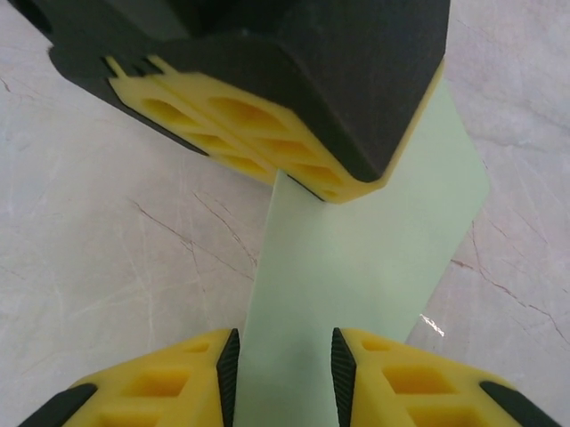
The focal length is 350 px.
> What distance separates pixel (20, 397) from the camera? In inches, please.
Approximately 3.9 in.
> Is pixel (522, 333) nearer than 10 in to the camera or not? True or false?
True
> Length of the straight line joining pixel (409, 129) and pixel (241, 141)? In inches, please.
Estimated: 1.2 in.
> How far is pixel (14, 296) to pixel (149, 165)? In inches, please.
Straight line: 2.4 in.
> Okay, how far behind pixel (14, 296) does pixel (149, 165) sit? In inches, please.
My estimate is 1.1 in.
